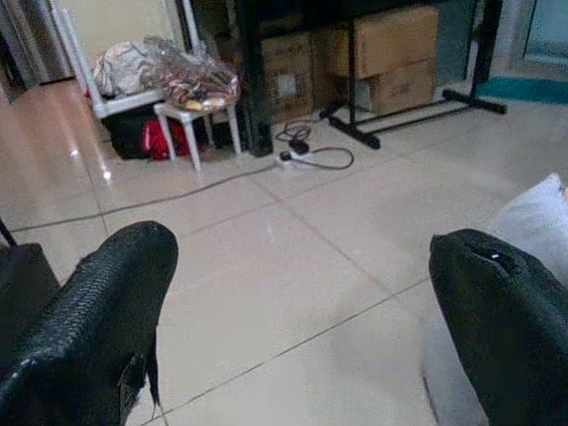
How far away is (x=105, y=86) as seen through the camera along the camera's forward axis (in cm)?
170.5

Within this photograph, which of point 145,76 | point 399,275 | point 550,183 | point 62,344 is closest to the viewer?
point 62,344

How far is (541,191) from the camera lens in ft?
2.030

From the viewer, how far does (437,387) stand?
2.259 ft

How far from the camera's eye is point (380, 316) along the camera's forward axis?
36.21 inches

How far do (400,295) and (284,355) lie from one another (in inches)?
12.22

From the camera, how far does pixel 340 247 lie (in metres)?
1.135

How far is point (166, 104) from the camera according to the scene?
158.3 centimetres

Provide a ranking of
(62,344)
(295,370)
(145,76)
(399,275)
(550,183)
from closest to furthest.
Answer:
(62,344) → (550,183) → (295,370) → (399,275) → (145,76)

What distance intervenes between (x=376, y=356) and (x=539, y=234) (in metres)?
0.423

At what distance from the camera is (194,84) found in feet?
4.834

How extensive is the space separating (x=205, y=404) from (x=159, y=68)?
122.1 cm

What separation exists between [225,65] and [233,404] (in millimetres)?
1188

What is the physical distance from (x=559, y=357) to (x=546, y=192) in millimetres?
656

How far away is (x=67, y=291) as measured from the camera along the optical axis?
70 millimetres

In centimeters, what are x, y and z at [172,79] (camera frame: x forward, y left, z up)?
(148.7, 40.5, 48.7)

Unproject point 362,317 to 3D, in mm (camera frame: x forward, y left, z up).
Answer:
(923, -177, -235)

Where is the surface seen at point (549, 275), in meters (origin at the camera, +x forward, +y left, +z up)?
(0.073, -0.047, -0.011)

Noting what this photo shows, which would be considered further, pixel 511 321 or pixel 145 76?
pixel 145 76

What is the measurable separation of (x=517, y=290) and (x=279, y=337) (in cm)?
87.2

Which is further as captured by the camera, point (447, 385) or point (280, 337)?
point (280, 337)

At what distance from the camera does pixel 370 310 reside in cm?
93.7

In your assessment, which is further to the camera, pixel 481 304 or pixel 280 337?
pixel 280 337
